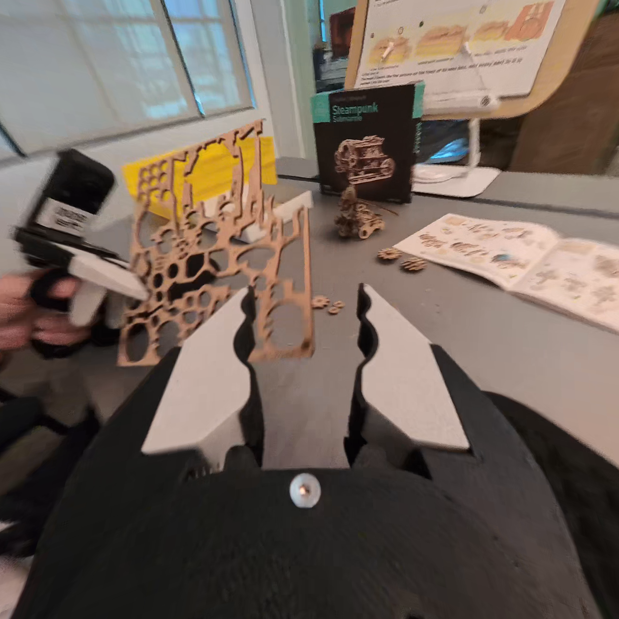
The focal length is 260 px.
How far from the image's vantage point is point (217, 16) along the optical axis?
251.3 centimetres

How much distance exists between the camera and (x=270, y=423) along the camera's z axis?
0.675 feet

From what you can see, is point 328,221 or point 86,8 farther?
point 86,8

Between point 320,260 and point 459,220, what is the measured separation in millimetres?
230

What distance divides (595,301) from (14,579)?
0.505 m

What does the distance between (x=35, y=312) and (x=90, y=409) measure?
0.202 metres

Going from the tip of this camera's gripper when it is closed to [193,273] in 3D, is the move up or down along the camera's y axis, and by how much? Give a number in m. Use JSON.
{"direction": "up", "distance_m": 0.027}

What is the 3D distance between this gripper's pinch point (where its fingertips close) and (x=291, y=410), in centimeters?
11.3

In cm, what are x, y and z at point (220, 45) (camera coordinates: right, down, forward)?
(-89.7, -265.4, 261.2)

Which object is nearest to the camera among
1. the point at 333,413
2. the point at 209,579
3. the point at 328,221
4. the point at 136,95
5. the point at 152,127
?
the point at 209,579

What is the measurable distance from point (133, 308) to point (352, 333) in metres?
0.200

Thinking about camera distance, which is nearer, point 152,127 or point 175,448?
point 175,448

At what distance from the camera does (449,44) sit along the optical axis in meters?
0.387

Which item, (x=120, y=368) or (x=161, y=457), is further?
(x=120, y=368)

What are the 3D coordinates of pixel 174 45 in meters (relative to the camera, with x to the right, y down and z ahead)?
(-1.219, -2.391, 2.353)

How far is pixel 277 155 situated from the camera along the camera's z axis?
11.505ft

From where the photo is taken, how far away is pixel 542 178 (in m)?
0.484

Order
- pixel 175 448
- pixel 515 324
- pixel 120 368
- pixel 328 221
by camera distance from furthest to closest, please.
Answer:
pixel 328 221
pixel 120 368
pixel 515 324
pixel 175 448

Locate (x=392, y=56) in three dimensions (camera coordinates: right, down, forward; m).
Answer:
(0.141, -0.427, 0.438)

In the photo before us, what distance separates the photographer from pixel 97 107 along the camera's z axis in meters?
2.125

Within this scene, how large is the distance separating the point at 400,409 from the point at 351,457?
0.434 feet

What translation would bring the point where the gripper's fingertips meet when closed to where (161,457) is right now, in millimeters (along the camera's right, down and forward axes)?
(-32, 47, -94)

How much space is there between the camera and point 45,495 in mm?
304

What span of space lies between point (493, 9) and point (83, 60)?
296.7 cm

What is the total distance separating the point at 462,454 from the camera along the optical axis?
0.060 m

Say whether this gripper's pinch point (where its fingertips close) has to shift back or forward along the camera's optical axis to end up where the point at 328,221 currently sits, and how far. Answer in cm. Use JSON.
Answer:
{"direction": "forward", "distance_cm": 31.5}

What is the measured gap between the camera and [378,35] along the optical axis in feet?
1.459
